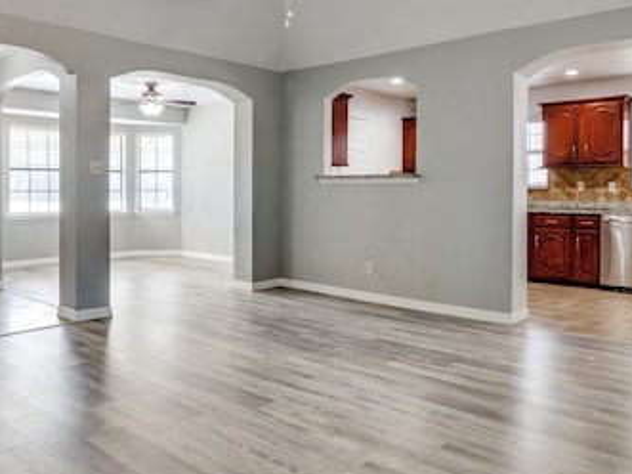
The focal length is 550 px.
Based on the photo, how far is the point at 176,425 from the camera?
9.58ft

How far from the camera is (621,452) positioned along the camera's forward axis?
268 centimetres

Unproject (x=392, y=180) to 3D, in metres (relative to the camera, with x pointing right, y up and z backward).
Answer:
(0.82, 0.62, -5.88)

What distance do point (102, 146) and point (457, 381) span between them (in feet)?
12.4

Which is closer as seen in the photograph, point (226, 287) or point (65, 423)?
point (65, 423)

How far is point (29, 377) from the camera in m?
3.61

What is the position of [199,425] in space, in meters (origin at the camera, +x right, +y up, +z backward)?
(-0.61, -0.96, -2.92)

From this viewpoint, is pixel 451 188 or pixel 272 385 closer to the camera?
pixel 272 385

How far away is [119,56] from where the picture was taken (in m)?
5.18

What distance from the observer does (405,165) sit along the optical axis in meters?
9.79

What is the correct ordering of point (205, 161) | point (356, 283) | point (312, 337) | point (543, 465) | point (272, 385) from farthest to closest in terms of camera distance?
point (205, 161) > point (356, 283) > point (312, 337) > point (272, 385) > point (543, 465)

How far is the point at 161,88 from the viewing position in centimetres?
817

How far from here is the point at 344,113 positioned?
6.91m

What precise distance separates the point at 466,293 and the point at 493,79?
6.73ft

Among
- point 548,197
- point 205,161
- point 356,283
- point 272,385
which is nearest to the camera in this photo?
point 272,385

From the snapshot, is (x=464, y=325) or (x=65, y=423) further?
(x=464, y=325)

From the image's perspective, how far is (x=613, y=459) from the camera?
8.56 ft

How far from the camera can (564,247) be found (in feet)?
23.9

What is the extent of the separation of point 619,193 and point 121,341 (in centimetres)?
660

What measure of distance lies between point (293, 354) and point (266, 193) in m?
2.93

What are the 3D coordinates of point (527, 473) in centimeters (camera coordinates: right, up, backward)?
(91, -101, -248)

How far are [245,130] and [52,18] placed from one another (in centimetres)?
257

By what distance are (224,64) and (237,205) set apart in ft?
5.74
